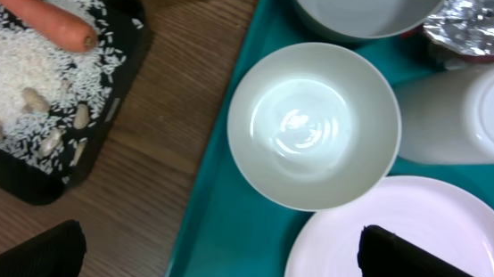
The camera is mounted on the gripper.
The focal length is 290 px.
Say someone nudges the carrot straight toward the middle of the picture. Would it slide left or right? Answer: right
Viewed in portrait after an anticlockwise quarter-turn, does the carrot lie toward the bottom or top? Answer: bottom
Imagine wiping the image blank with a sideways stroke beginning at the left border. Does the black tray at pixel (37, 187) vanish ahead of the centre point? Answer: yes
